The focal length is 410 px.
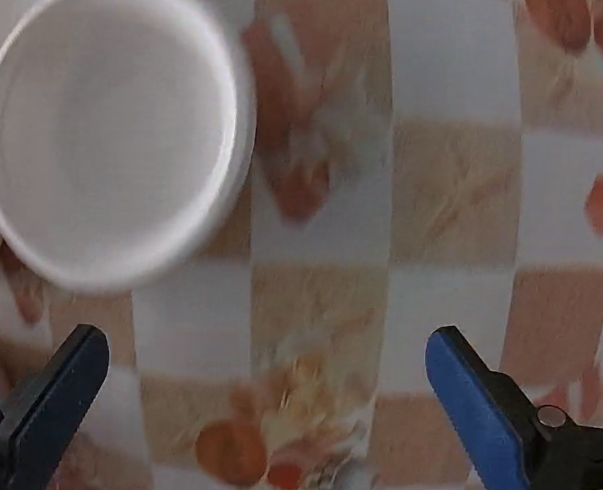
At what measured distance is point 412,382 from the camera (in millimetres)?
221

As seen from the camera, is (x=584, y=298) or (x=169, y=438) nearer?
(x=584, y=298)

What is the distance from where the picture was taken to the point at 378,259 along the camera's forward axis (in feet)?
0.70

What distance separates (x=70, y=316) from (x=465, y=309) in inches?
9.68

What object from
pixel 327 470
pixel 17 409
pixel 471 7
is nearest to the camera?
pixel 17 409

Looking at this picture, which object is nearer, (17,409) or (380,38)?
(17,409)

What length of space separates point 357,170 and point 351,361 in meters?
0.10

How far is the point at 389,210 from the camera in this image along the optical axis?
0.684 feet

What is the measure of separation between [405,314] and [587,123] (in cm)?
15.1

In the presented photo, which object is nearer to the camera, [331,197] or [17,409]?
[17,409]

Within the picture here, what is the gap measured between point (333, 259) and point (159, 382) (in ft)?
0.44

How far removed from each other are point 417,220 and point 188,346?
0.15 meters

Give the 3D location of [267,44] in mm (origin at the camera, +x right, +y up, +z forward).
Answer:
(-17, 106, 202)

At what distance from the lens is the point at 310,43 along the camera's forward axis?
0.20m

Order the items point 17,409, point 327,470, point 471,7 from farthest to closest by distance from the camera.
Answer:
1. point 327,470
2. point 471,7
3. point 17,409

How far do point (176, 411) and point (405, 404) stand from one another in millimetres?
141

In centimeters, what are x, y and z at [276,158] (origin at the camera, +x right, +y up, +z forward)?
(-1.3, 4.5, 21.1)

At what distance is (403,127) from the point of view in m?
0.20

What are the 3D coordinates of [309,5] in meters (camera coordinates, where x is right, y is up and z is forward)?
(0.006, 0.127, 0.196)

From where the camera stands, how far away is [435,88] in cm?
19.6

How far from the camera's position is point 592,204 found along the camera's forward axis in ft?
0.63

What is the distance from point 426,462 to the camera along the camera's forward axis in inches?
8.99

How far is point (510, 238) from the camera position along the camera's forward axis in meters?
0.20
